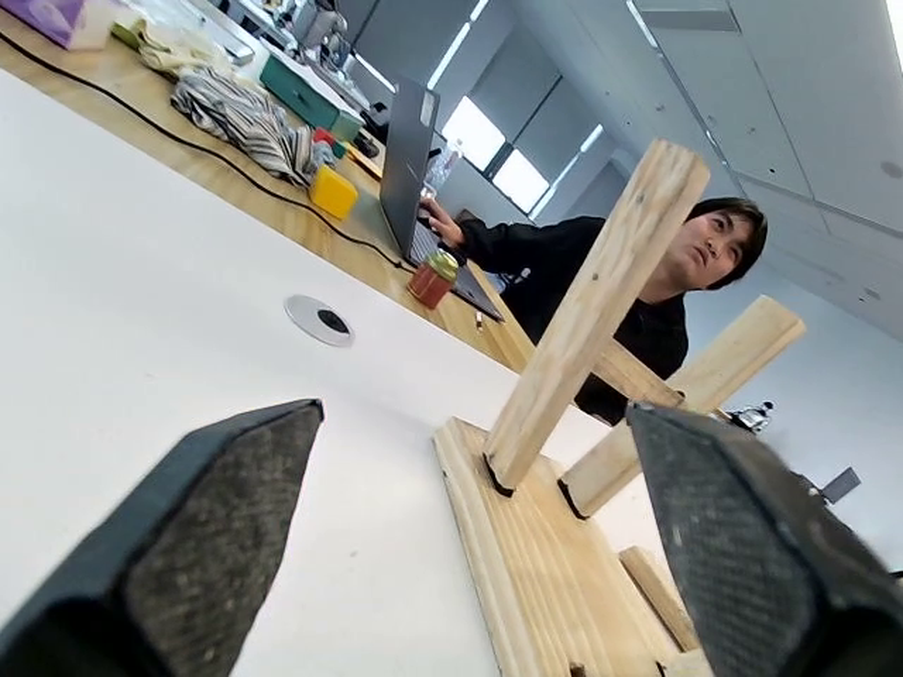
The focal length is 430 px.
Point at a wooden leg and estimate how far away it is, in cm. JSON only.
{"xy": [669, 179], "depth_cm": 21.4}
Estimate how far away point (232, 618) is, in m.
0.06
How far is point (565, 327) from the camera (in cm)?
25.3
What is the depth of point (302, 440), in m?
0.09
